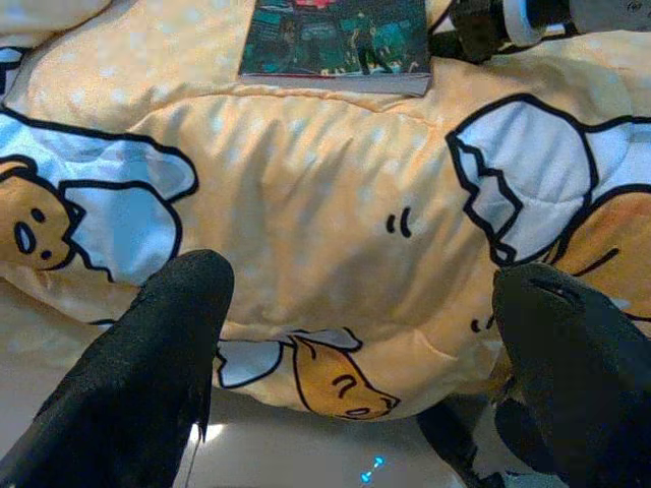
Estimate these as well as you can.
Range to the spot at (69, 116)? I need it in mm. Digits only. 295
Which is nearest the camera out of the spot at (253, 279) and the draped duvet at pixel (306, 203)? draped duvet at pixel (306, 203)
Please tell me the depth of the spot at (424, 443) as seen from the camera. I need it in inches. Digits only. 28.9
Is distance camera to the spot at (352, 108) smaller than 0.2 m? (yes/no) No.
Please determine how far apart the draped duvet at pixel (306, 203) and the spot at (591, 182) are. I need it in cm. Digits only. 19.5
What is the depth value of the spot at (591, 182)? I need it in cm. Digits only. 28.0
